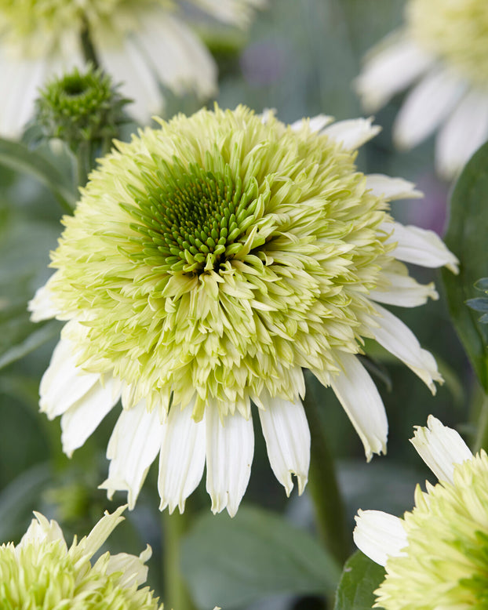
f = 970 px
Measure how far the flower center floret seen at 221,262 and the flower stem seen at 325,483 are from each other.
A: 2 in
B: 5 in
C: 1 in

A

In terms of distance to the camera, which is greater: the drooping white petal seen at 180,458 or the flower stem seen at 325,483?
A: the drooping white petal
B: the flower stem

B

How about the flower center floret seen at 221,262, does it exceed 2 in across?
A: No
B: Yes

B

